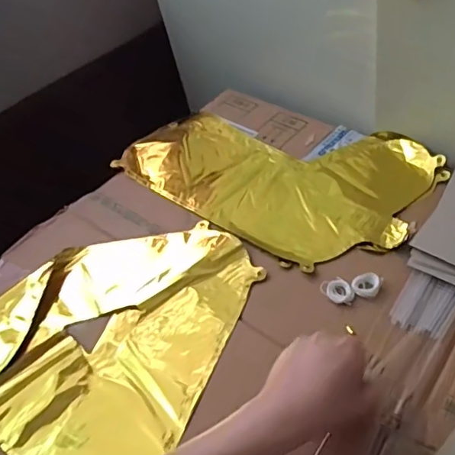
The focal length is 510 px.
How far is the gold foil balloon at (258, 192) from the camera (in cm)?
67.7
